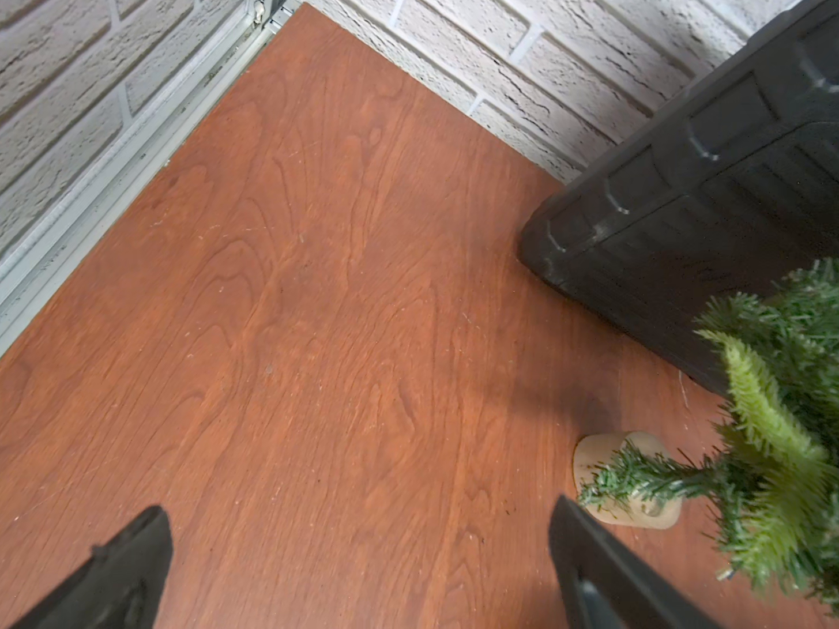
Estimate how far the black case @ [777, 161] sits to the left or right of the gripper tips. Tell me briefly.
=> It's 0.27 metres to the right.
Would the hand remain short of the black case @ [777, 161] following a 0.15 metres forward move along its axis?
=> Yep.
